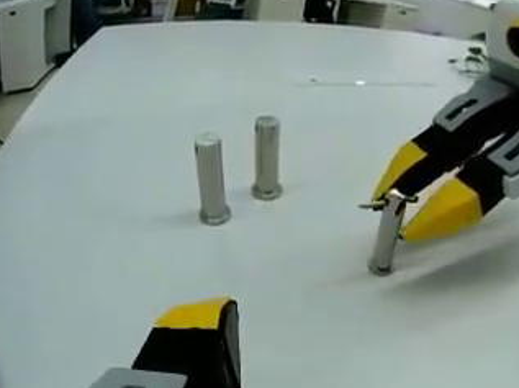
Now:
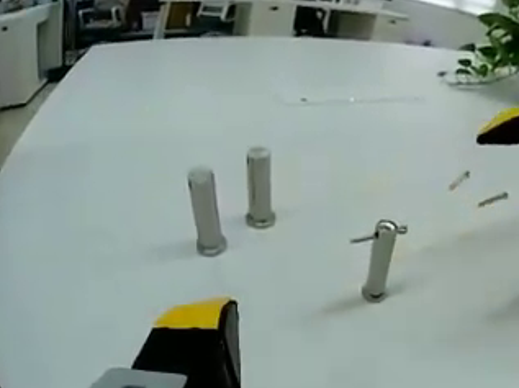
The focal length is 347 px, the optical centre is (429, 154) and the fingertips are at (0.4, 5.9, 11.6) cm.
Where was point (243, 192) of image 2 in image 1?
[249, 163]
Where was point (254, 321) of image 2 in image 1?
[257, 292]
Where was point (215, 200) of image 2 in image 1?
[221, 170]
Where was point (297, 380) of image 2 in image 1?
[299, 355]
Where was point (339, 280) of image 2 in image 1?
[345, 253]
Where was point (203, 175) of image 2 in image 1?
[210, 141]
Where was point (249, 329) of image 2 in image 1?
[253, 309]
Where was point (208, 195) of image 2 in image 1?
[215, 164]
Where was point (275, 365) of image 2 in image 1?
[278, 339]
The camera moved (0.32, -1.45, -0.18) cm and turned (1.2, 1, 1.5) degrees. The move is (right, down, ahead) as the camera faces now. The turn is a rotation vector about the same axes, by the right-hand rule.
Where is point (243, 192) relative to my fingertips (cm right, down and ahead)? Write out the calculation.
In image 1: (249, 163)
Lens distortion: too large to triangulate
Depth: about 29.2 cm
Right of the camera: about -17.6 cm
Down from the camera: about 3.6 cm
Offset = (right, down, depth) - fingertips = (-17.6, 3.6, 29.2) - (0.4, 5.9, 11.6) = (-18.0, -2.3, 17.6) cm
Would closing now pinch that exact spot? no
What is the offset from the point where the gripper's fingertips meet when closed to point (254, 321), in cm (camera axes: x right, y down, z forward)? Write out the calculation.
In image 1: (257, 292)
Lens distortion: too large to triangulate
Depth: about 18.0 cm
Right of the camera: about -11.1 cm
Down from the camera: about 10.5 cm
Offset = (right, down, depth) - fingertips = (-11.1, 10.5, 18.0) - (0.4, 5.9, 11.6) = (-11.5, 4.6, 6.4) cm
Would closing now pinch that exact spot? no
